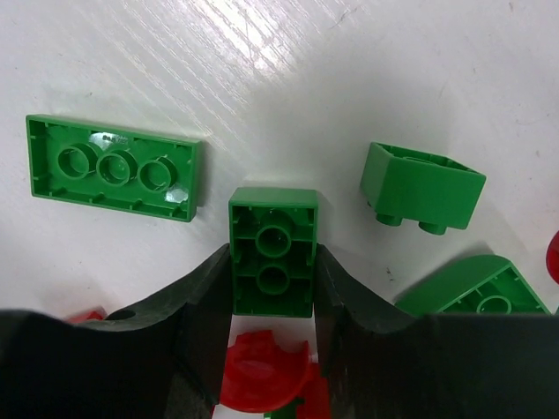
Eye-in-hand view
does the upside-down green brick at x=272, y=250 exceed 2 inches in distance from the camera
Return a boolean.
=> True
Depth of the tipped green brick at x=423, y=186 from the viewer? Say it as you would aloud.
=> Four inches
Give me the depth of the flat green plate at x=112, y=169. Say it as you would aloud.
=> Five inches
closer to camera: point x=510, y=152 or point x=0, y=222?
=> Point x=510, y=152
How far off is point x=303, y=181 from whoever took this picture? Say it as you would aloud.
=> Six inches
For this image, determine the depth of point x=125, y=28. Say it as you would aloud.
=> Five inches
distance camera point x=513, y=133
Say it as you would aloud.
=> Five inches
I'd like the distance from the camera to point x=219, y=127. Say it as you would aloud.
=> Five inches
